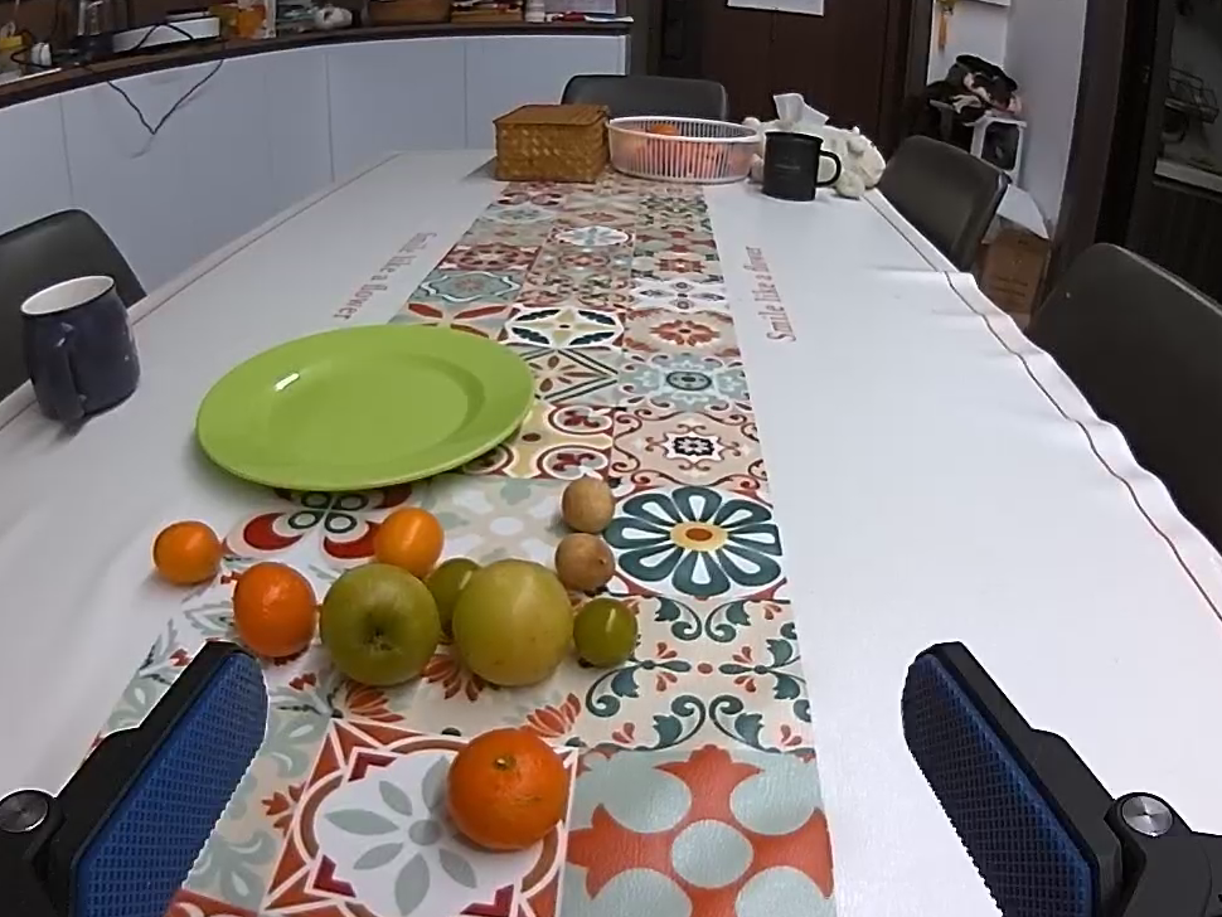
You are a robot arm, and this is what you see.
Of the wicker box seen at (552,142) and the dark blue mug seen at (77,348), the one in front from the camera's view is the dark blue mug.
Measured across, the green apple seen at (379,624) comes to 4.7 cm.
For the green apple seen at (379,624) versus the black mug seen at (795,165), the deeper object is the black mug.
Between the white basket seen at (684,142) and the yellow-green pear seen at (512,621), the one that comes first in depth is the yellow-green pear.
